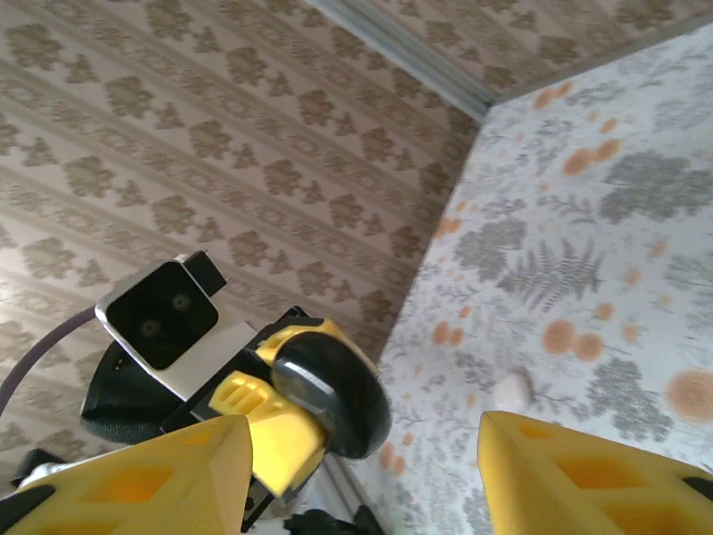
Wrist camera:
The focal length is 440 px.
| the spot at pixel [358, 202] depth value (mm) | 837 |
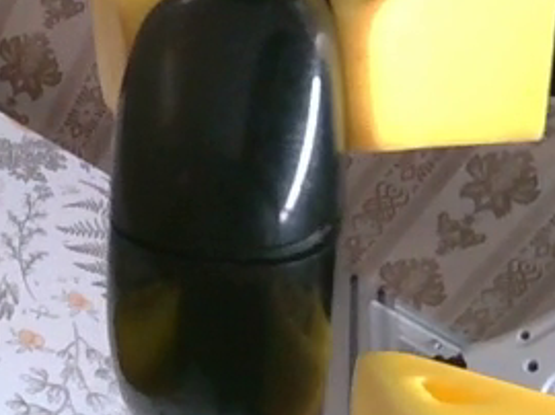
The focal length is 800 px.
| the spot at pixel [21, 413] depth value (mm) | 475 |
